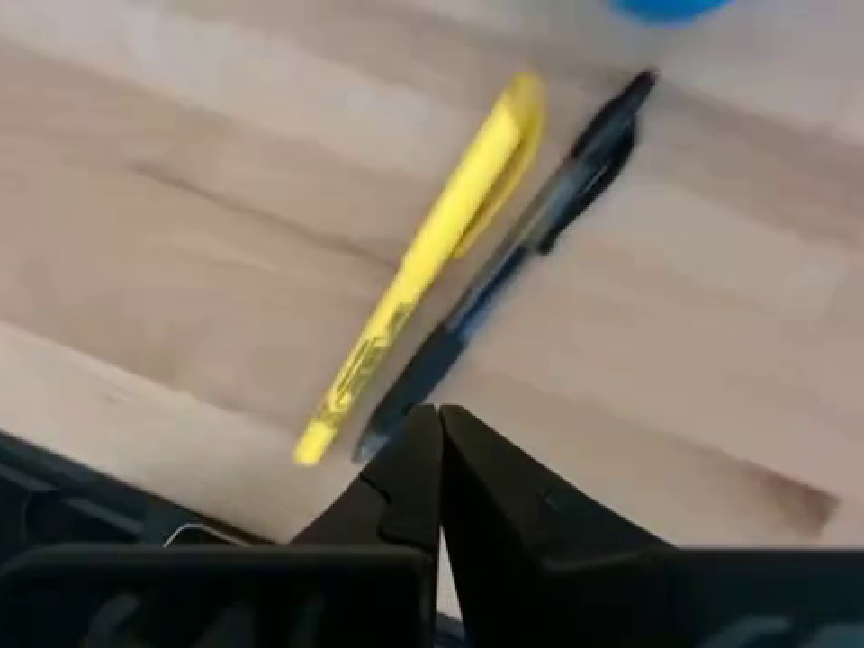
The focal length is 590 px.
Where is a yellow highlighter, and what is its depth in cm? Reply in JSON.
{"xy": [481, 182], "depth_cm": 16.3}
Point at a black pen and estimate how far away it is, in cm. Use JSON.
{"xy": [598, 155], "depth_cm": 16.1}
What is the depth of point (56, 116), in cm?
18.6
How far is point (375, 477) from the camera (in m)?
0.07
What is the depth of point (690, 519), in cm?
18.4
